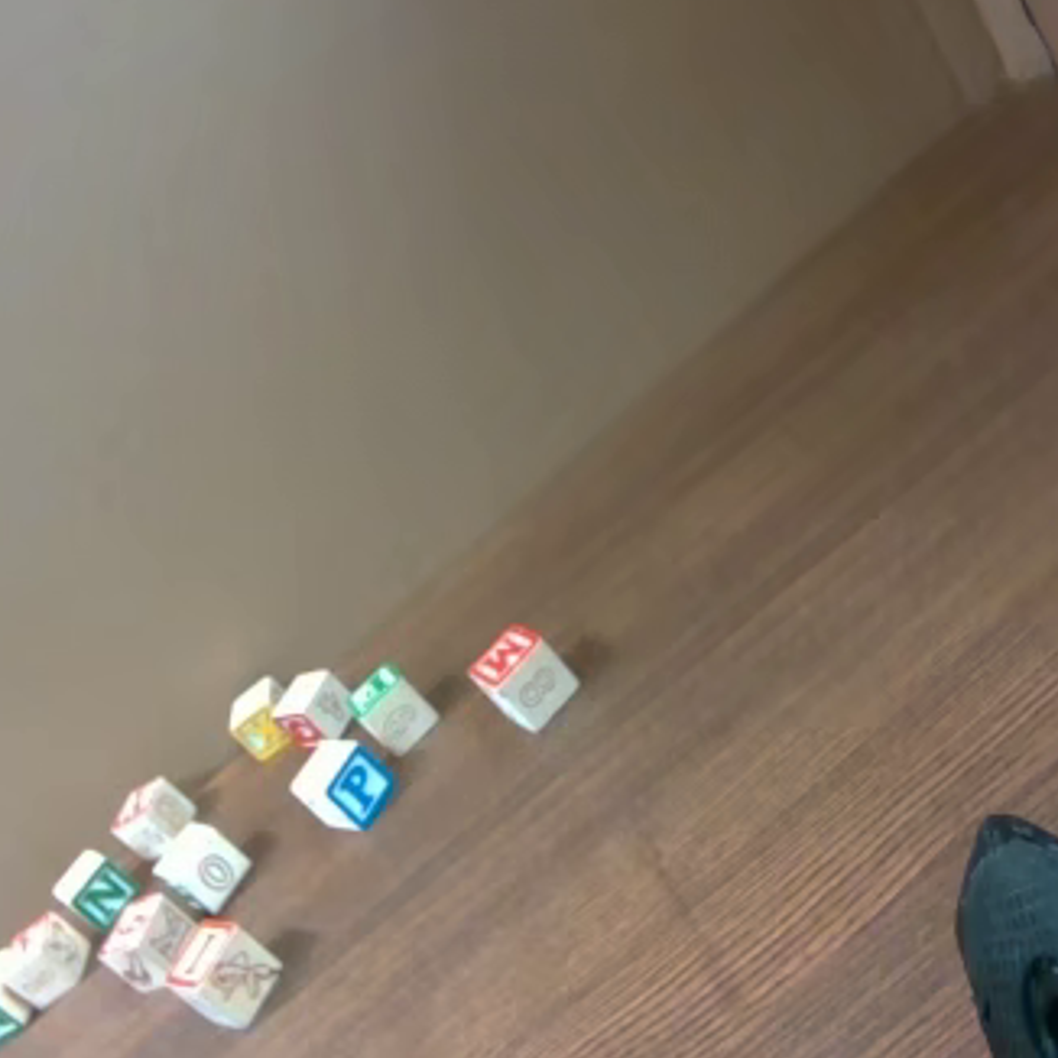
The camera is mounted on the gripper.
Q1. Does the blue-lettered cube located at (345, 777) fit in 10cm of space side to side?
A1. Yes

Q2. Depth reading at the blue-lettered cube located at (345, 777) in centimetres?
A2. 49.0cm

